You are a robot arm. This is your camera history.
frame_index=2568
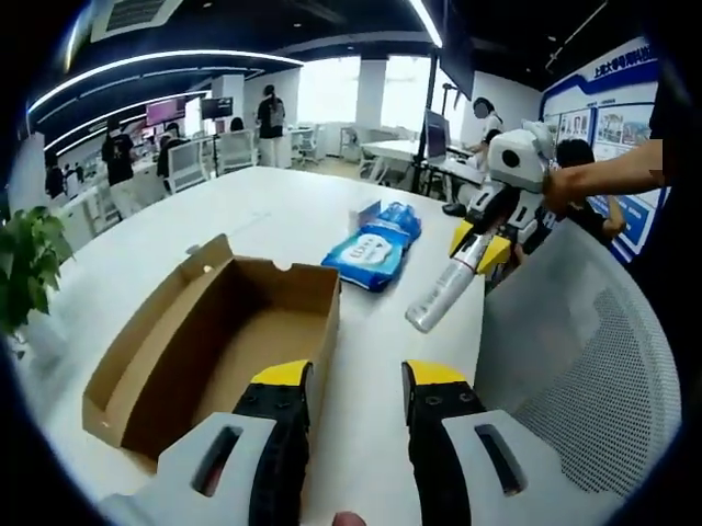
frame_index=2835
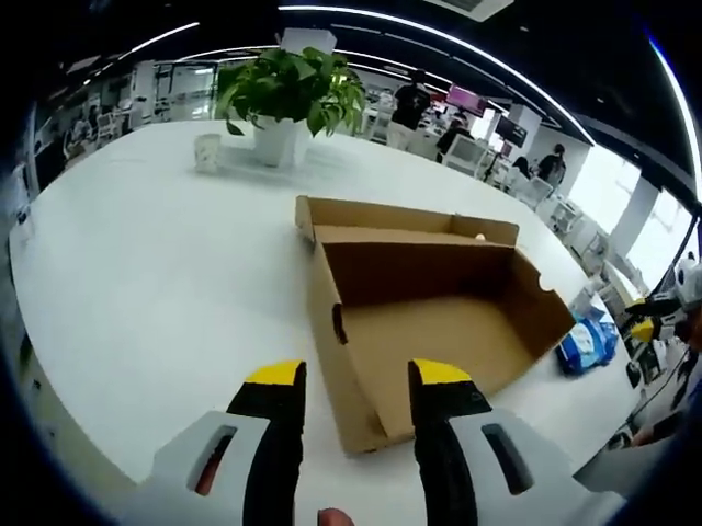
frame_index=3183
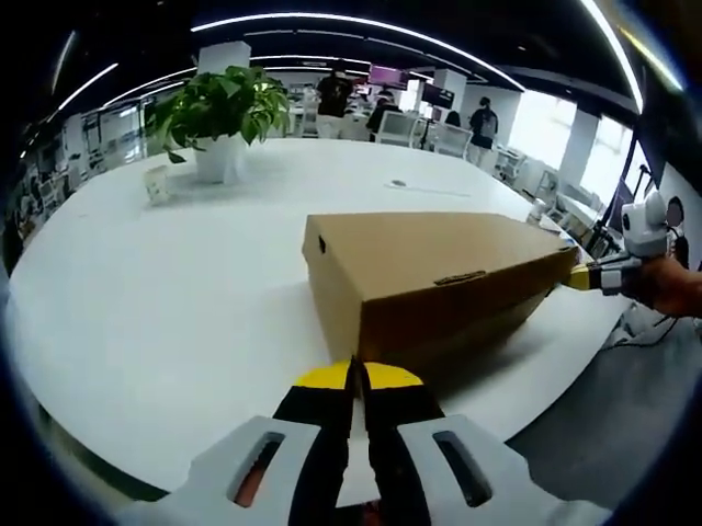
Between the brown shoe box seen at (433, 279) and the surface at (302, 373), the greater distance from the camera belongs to the surface at (302, 373).
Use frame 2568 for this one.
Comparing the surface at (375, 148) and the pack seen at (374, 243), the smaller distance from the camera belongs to the pack seen at (374, 243).
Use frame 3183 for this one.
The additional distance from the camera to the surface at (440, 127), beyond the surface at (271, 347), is 255.4 cm.
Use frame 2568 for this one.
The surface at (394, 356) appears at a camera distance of 28.6 cm.
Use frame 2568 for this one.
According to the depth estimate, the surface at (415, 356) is 28.6 cm from the camera.
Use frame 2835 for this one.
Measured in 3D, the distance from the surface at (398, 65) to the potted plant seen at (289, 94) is 668.0 cm.
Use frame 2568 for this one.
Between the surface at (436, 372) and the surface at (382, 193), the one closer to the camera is the surface at (436, 372).
